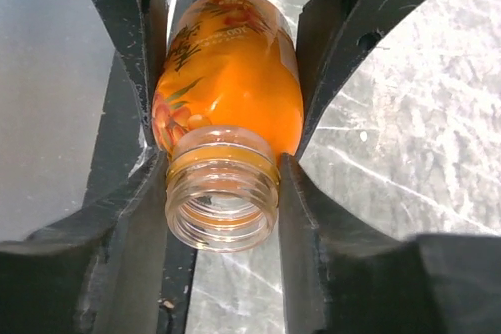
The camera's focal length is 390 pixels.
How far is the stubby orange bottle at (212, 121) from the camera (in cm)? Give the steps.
Real size ~ 5.8 cm
Edge pixels: (153, 121), (302, 121)
Size in pixels = 302 - 153 = 149 px
Depth = focal length * real size / size in pixels = 390 * 5.8 / 149 = 15.2 cm
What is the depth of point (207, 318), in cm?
33.3
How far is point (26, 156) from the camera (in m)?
0.395
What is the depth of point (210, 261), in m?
0.344
